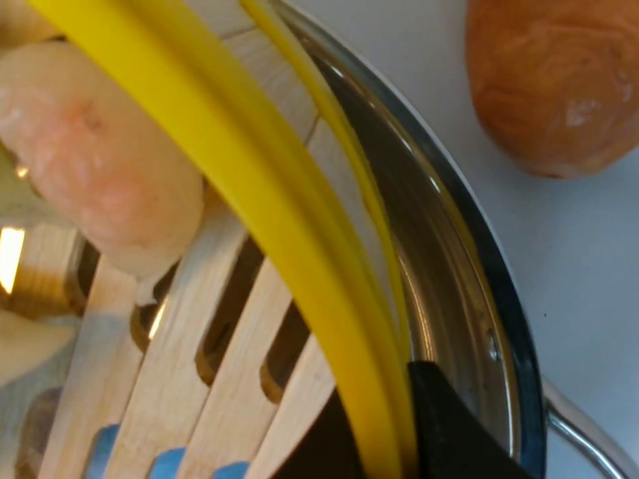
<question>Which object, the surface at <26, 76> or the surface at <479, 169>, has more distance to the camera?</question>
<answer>The surface at <479, 169>.</answer>
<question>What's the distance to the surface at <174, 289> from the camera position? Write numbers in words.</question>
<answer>Eleven centimetres.</answer>
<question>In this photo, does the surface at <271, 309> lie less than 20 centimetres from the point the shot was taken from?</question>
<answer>Yes.</answer>
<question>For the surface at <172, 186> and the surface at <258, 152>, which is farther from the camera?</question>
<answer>The surface at <172, 186>.</answer>
